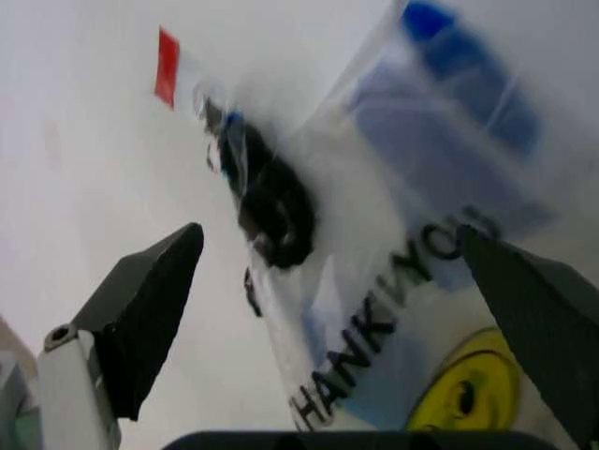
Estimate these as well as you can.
quick check: point 146,419 or point 349,73 closer to cam? Reply in plain English. -> It's point 349,73.
Can you tell me whether point 208,323 or point 250,112 is closer to the camera? Reply in plain English. -> Point 250,112 is nearer the lens.
From the camera, how far is point 212,324? Reply in plain English. -> 0.504 meters, roughly.
